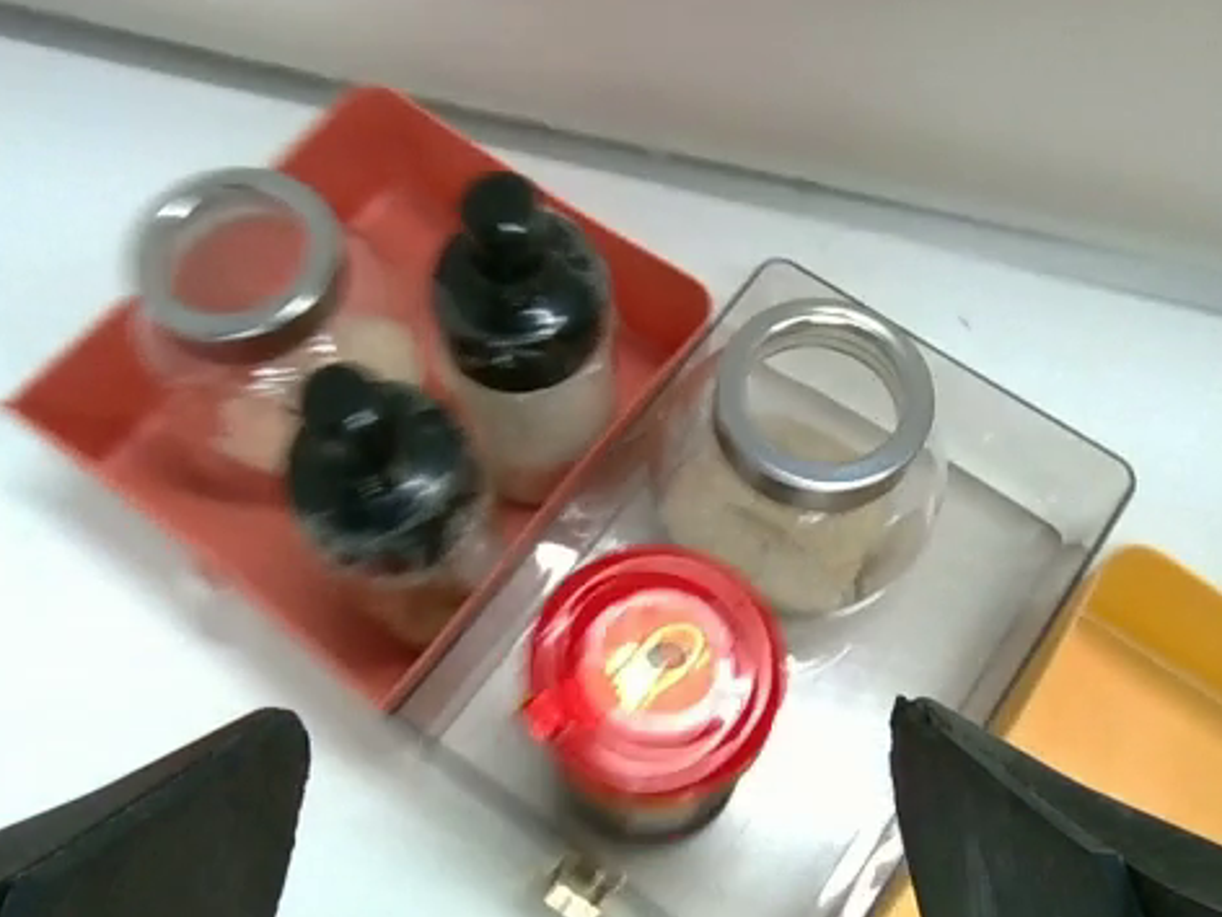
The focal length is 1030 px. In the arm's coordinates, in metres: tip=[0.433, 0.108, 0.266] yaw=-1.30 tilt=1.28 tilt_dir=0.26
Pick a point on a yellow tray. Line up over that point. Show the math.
Yellow tray: pixel (1163, 695)
Where the gripper would land: (615, 908)
Error right in the picture ≈ 0.212 m
Error up in the picture ≈ 0.075 m
Picture right, in the arm's axes = (cos(yaw), sin(yaw)) = (cos(-1.30), sin(-1.30)) = (0.267, -0.964)
Picture up, in the arm's axes = (-sin(yaw), cos(yaw)) = (0.964, 0.267)
Move = error right × picture right + error up × picture up = 0.212 × (0.267, -0.964) + 0.075 × (0.964, 0.267) = (0.129, -0.184) m
Target = tip + move = (0.433, 0.108) + (0.129, -0.184) = (0.562, -0.076) m
Length of the move = √(0.129² + (-0.184)²) = 0.225 m
Lined up already (within 0.02 m)? 0.225 ≥ 0.02, so no
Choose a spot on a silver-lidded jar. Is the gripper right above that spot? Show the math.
Silver-lidded jar: pixel (801, 470)
Where the gripper would land: (615, 908)
Error right in the picture ≈ 0.058 m
Error up in the picture ≈ 0.116 m
Picture right, in the arm's axes = (cos(yaw), sin(yaw)) = (cos(-1.30), sin(-1.30)) = (0.267, -0.964)
Picture up, in the arm's axes = (-sin(yaw), cos(yaw)) = (0.964, 0.267)
Move = error right × picture right + error up × picture up = 0.058 × (0.267, -0.964) + 0.116 × (0.964, 0.267) = (0.127, -0.025) m
Target = tip + move = (0.433, 0.108) + (0.127, -0.025) = (0.560, 0.083) m
Length of the move = √(0.127² + (-0.025)²) = 0.129 m
Lined up (within 0.02 m)? 0.129 ≥ 0.02, so no
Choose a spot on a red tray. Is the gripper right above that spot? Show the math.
Red tray: pixel (387, 164)
Where the gripper would land: (615, 908)
Error right in the picture ≈ -0.098 m
Error up in the picture ≈ 0.308 m
Picture right, in the arm's axes = (cos(yaw), sin(yaw)) = (cos(-1.30), sin(-1.30)) = (0.267, -0.964)
Picture up, in the arm's axes = (-sin(yaw), cos(yaw)) = (0.964, 0.267)
Move = error right × picture right + error up × picture up = -0.098 × (0.267, -0.964) + 0.308 × (0.964, 0.267) = (0.271, 0.177) m
Target = tip + move = (0.433, 0.108) + (0.271, 0.177) = (0.704, 0.285) m
Length of the move = √(0.271² + 0.177²) = 0.324 m
Lined up (within 0.02 m)? 0.324 ≥ 0.02, so no
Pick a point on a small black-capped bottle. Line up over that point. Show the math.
Small black-capped bottle: pixel (519, 288)
Where the gripper would land: (615, 908)
Error right in the picture ≈ -0.028 m
Error up in the picture ≈ 0.170 m
Picture right, in the arm's axes = (cos(yaw), sin(yaw)) = (cos(-1.30), sin(-1.30)) = (0.267, -0.964)
Picture up, in the arm's axes = (-sin(yaw), cos(yaw)) = (0.964, 0.267)
Move = error right × picture right + error up × picture up = -0.028 × (0.267, -0.964) + 0.170 × (0.964, 0.267) = (0.156, 0.072) m
Target = tip + move = (0.433, 0.108) + (0.156, 0.072) = (0.589, 0.180) m
Length of the move = √(0.156² + 0.072²) = 0.172 m
Lined up already (within 0.02 m)? 0.172 ≥ 0.02, so no
